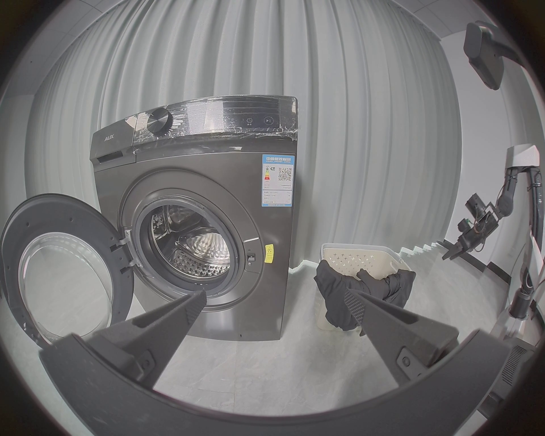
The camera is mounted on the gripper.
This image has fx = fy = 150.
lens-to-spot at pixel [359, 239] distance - 105.2 centimetres
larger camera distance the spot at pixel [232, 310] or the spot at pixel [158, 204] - the spot at pixel [232, 310]
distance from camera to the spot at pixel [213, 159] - 28.0 centimetres
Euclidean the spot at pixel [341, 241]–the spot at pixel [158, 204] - 108.7 centimetres
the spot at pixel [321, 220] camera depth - 96.6 centimetres
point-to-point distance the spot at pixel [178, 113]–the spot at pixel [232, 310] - 56.9 centimetres
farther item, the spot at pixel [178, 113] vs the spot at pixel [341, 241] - the spot at pixel [341, 241]
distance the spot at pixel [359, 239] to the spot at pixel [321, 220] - 39.4 centimetres
